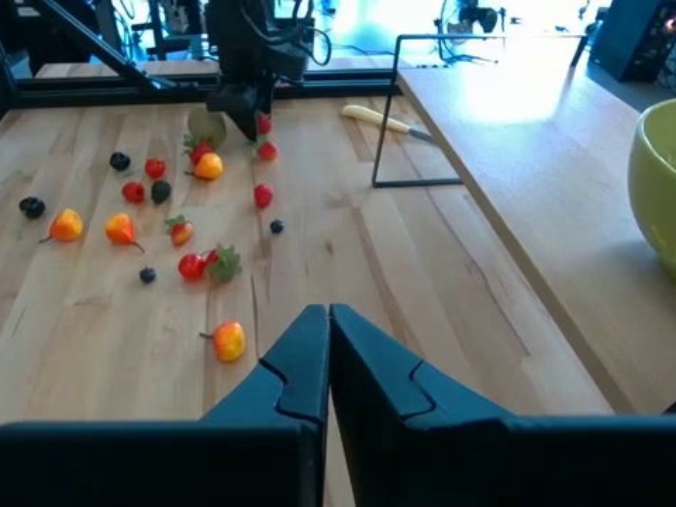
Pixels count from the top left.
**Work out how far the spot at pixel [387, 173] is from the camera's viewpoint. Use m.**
0.599 m

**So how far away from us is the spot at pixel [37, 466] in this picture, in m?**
0.032 m

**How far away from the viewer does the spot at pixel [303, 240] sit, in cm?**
49.0 cm

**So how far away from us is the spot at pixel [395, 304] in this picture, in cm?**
43.3 cm

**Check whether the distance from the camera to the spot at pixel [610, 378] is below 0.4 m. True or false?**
True

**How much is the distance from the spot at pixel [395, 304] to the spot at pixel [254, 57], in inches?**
13.6 in

